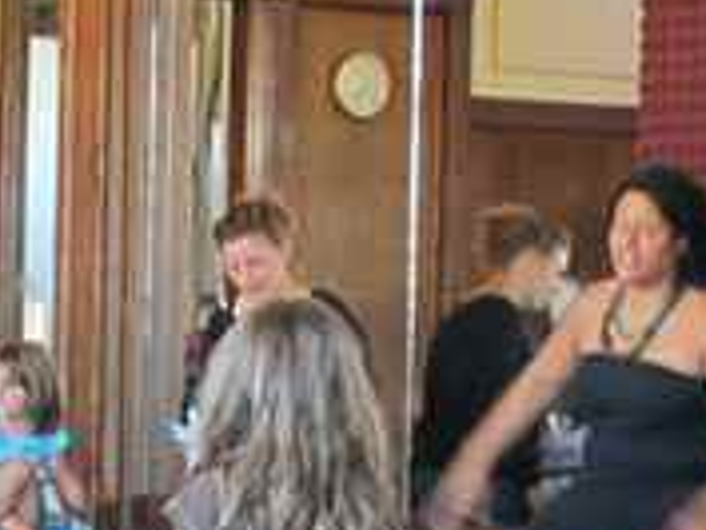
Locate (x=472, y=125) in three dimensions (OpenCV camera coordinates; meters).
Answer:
(0.32, -0.38, 8.79)

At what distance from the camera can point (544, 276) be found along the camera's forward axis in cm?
848

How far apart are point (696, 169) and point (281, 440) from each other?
13.8ft

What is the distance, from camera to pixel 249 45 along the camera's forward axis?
385 inches

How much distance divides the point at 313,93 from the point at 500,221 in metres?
1.00

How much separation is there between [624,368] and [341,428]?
3610 mm

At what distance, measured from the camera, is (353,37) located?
923 centimetres

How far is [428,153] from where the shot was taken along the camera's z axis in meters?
8.96

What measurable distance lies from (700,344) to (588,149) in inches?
36.2

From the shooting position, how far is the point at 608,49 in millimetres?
8469

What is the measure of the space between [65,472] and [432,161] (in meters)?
1.34

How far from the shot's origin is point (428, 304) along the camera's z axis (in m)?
8.93

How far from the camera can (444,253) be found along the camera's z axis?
8.93 meters

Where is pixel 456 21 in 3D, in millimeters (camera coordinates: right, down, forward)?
(282, -673, 8893)

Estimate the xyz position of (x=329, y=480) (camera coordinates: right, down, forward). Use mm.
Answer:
(-32, 283, 4185)

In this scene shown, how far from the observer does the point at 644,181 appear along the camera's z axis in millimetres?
7808

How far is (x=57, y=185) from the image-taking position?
10.2m
